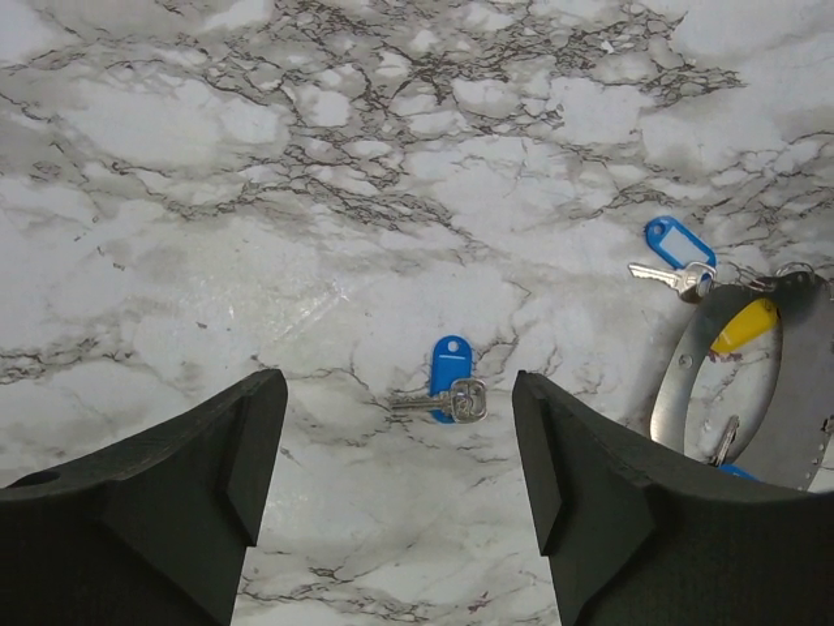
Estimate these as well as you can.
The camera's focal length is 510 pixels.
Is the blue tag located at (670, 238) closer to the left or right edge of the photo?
right

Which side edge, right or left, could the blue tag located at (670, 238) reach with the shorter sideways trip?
right

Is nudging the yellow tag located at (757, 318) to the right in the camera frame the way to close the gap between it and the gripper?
no

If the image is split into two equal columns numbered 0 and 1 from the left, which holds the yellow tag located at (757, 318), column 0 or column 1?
column 1

